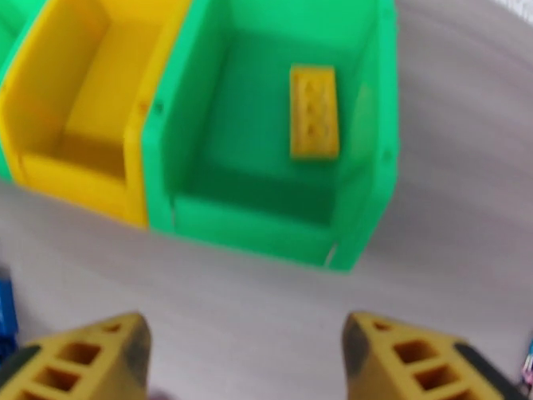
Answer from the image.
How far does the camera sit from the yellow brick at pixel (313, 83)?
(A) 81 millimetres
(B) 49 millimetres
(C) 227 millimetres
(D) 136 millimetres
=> (C)
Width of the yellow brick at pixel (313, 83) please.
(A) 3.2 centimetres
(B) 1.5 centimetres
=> (A)
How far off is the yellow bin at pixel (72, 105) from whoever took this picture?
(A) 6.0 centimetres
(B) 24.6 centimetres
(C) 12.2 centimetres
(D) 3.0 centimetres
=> (B)
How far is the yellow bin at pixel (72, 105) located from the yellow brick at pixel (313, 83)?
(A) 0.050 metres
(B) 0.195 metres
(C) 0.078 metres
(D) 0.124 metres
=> (B)
